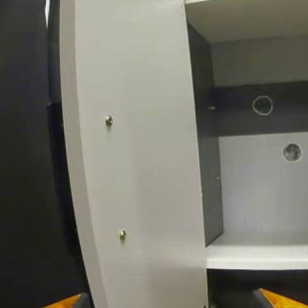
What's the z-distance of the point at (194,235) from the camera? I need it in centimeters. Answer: ~40.2 centimeters
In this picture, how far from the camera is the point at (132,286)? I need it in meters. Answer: ~0.248 meters
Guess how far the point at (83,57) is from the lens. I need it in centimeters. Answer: ~20.7 centimeters
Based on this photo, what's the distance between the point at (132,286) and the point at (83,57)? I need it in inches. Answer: ~8.2 inches
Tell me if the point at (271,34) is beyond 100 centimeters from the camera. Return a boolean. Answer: false
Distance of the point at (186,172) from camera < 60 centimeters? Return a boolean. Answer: true
